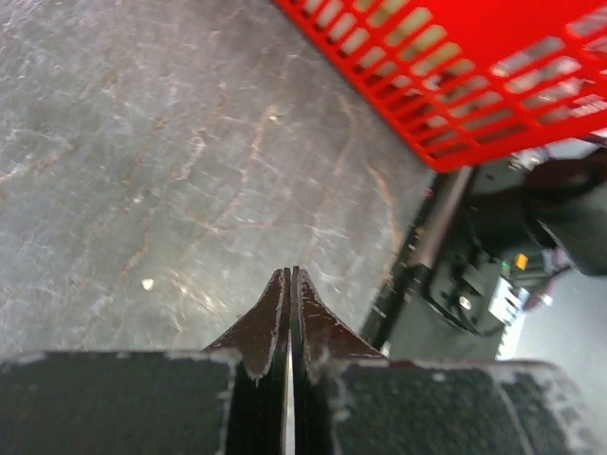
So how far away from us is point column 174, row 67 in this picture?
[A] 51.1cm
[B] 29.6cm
B
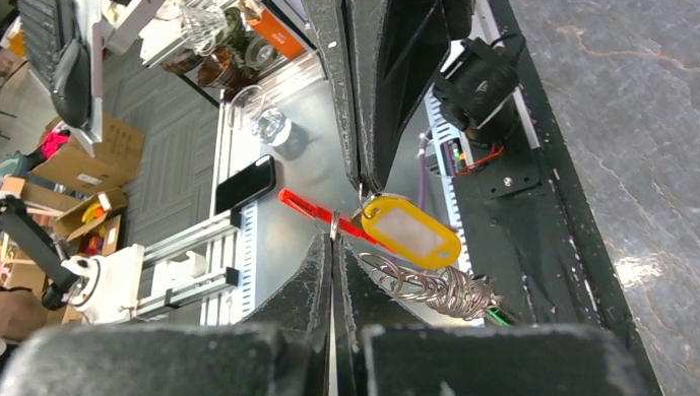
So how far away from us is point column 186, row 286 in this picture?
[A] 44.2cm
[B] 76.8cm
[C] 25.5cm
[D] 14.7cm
B
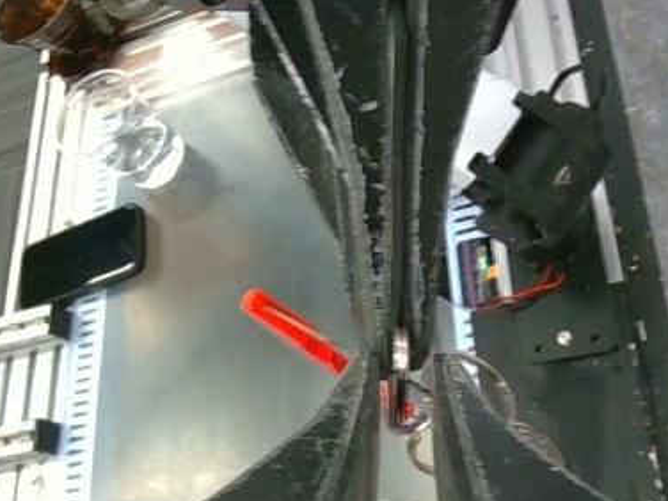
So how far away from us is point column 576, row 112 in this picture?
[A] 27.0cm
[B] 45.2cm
B
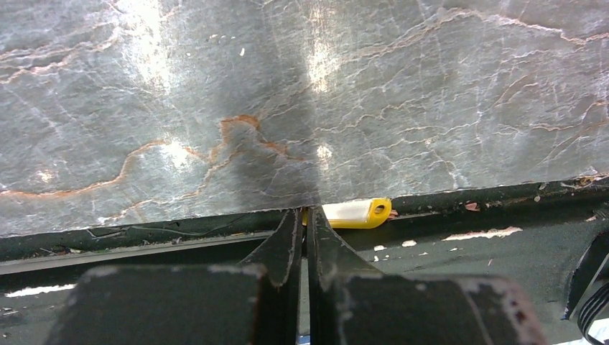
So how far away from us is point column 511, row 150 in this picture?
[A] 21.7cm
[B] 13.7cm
B
